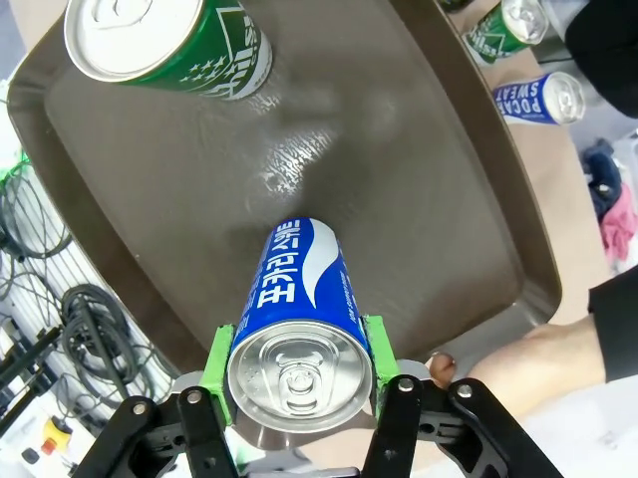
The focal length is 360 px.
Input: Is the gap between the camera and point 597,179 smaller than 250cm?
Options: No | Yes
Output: Yes
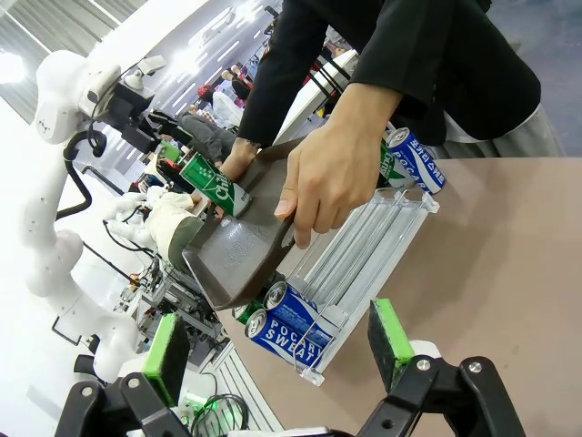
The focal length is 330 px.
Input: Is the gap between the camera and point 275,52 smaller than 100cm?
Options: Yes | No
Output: Yes
